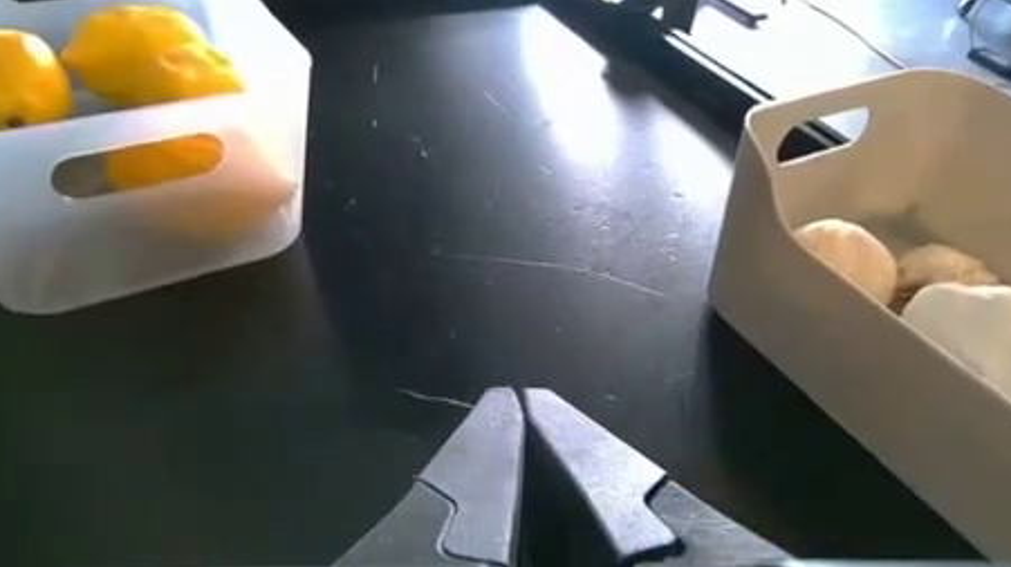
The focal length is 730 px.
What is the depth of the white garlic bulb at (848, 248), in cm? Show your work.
Actual size ~ 3.8 cm
Endpoints: (812, 221), (895, 283)
Apparent size = sqrt((895 - 812)**2 + (283 - 221)**2) = 104 px
Depth = focal length * actual size / apparent size = 730 * 3.8 / 104 = 26.7 cm
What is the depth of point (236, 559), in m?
0.21
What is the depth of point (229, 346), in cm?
27.6
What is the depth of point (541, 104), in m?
0.44
